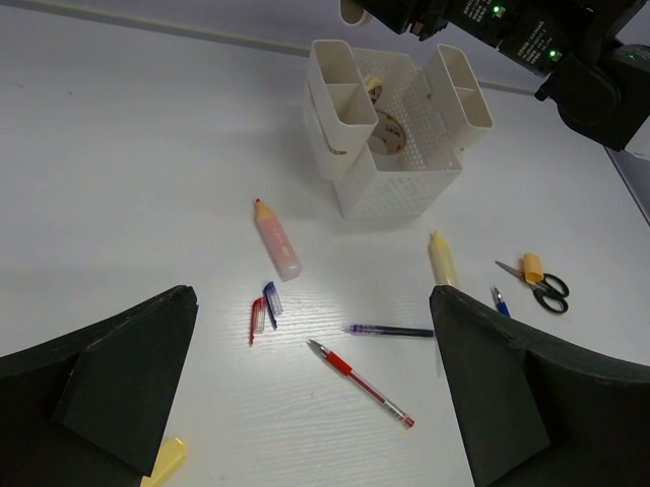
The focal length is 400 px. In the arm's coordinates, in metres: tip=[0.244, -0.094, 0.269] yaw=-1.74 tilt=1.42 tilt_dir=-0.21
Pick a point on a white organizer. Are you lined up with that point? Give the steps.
White organizer: pixel (437, 101)
Spot straight below the gripper: (238, 402)
Gap right in the picture: about 0.193 m
Gap up in the picture: about 0.343 m
Picture right, in the arm's axes = (cos(yaw), sin(yaw)) = (cos(-1.74), sin(-1.74)) = (-0.168, -0.986)
Picture up, in the arm's axes = (-sin(yaw), cos(yaw)) = (0.986, -0.168)
Move = gap right * picture right + gap up * picture up = 0.193 * (-0.168, -0.986) + 0.343 * (0.986, -0.168) = (0.306, -0.248) m
Goal = tip + move = (0.244, -0.094) + (0.306, -0.248) = (0.550, -0.342) m
Distance to move = sqrt(0.306^2 + (-0.248)^2) = 0.394 m
Lined up (within 0.02 m)? 0.394 >= 0.02, so no
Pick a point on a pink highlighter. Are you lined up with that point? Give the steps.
Pink highlighter: pixel (282, 256)
Spot straight below the gripper: (238, 402)
Gap right in the picture: about 0.030 m
Gap up in the picture: about 0.152 m
Picture right, in the arm's axes = (cos(yaw), sin(yaw)) = (cos(-1.74), sin(-1.74)) = (-0.168, -0.986)
Picture up, in the arm's axes = (-sin(yaw), cos(yaw)) = (0.986, -0.168)
Move = gap right * picture right + gap up * picture up = 0.030 * (-0.168, -0.986) + 0.152 * (0.986, -0.168) = (0.145, -0.055) m
Goal = tip + move = (0.244, -0.094) + (0.145, -0.055) = (0.389, -0.149) m
Distance to move = sqrt(0.145^2 + (-0.055)^2) = 0.155 m
Lined up (within 0.02 m)? 0.155 >= 0.02, so no
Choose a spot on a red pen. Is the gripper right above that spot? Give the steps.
Red pen: pixel (337, 362)
Spot straight below the gripper: (238, 402)
Gap right in the picture: about 0.094 m
Gap up in the picture: about 0.042 m
Picture right, in the arm's axes = (cos(yaw), sin(yaw)) = (cos(-1.74), sin(-1.74)) = (-0.168, -0.986)
Picture up, in the arm's axes = (-sin(yaw), cos(yaw)) = (0.986, -0.168)
Move = gap right * picture right + gap up * picture up = 0.094 * (-0.168, -0.986) + 0.042 * (0.986, -0.168) = (0.026, -0.100) m
Goal = tip + move = (0.244, -0.094) + (0.026, -0.100) = (0.270, -0.194) m
Distance to move = sqrt(0.026^2 + (-0.100)^2) = 0.103 m
Lined up (within 0.02 m)? 0.103 >= 0.02, so no
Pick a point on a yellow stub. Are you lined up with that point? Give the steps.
Yellow stub: pixel (170, 459)
Spot straight below the gripper: (238, 402)
Gap right in the picture: about -0.052 m
Gap up in the picture: about -0.047 m
Picture right, in the arm's axes = (cos(yaw), sin(yaw)) = (cos(-1.74), sin(-1.74)) = (-0.168, -0.986)
Picture up, in the arm's axes = (-sin(yaw), cos(yaw)) = (0.986, -0.168)
Move = gap right * picture right + gap up * picture up = -0.052 * (-0.168, -0.986) + (-0.047) * (0.986, -0.168) = (-0.038, 0.059) m
Goal = tip + move = (0.244, -0.094) + (-0.038, 0.059) = (0.206, -0.035) m
Distance to move = sqrt((-0.038)^2 + 0.059^2) = 0.070 m
Lined up (within 0.02 m)? 0.070 >= 0.02, so no
